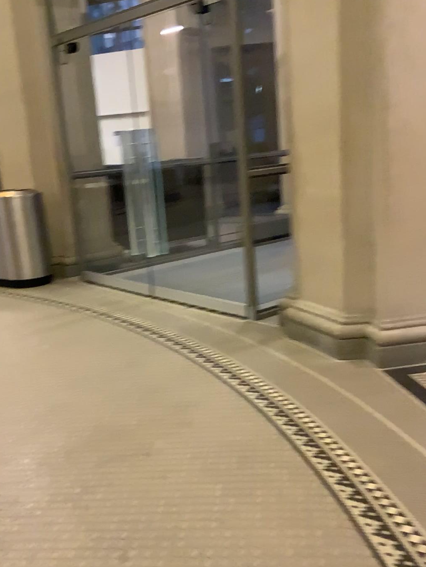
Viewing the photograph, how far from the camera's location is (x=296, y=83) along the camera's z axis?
163 inches

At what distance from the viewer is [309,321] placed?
4410 millimetres

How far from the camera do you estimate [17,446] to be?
3244mm

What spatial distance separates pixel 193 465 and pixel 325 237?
188 centimetres

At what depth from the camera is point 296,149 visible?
14.0ft

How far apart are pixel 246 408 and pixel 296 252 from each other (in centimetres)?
134

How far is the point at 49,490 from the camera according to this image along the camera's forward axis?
110 inches

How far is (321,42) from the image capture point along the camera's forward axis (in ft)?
12.8

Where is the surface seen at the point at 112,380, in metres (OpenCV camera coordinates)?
(-0.62, 0.60, 4.06)

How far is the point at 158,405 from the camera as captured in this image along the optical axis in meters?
3.63

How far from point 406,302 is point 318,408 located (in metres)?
1.02

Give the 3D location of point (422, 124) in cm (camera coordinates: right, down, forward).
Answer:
(119, -91, 382)

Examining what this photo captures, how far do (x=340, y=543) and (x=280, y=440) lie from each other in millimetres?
847

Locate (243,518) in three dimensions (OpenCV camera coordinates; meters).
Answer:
(0.12, 0.89, 2.50)

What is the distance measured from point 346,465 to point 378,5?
2442 millimetres

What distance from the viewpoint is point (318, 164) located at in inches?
163

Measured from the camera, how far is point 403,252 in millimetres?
3970
